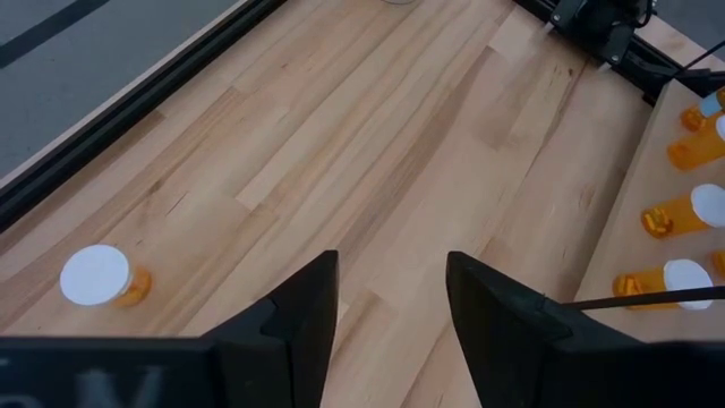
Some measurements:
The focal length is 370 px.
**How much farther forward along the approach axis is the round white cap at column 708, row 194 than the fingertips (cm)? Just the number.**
26.0

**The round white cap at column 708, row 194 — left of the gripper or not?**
no

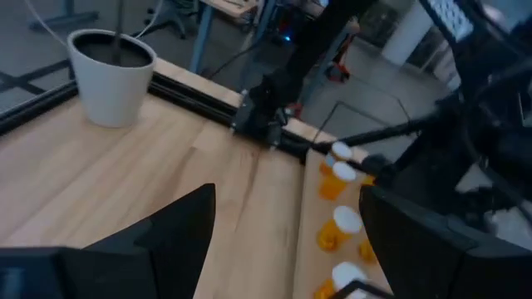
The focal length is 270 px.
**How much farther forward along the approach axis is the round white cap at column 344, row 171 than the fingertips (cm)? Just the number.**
37.3

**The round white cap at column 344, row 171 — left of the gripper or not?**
no

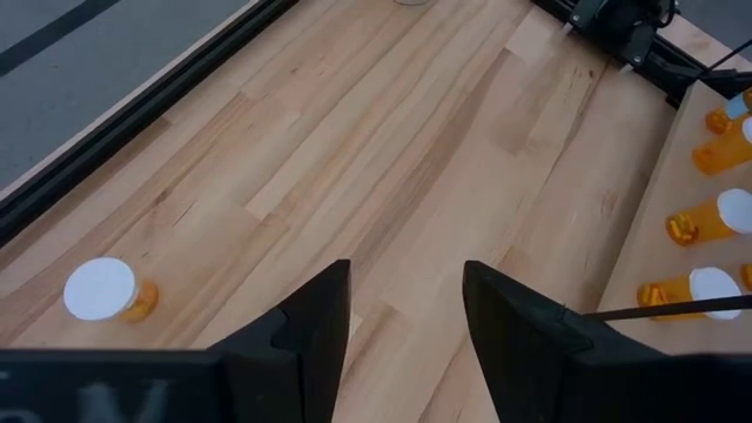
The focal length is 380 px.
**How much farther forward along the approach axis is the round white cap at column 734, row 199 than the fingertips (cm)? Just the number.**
26.0

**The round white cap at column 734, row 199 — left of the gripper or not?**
no

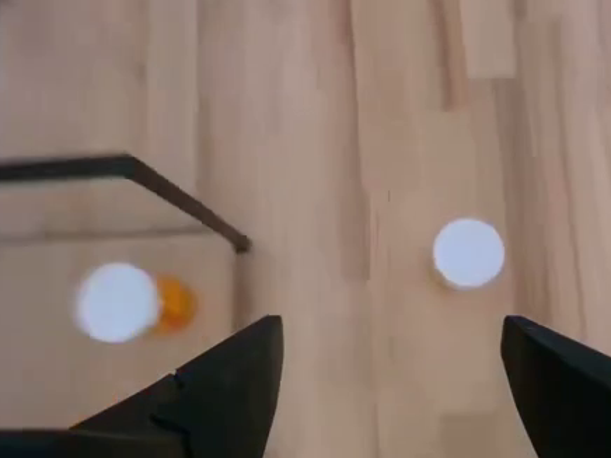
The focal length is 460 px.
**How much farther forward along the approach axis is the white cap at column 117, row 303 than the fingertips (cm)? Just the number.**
13.7

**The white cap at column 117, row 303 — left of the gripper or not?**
yes

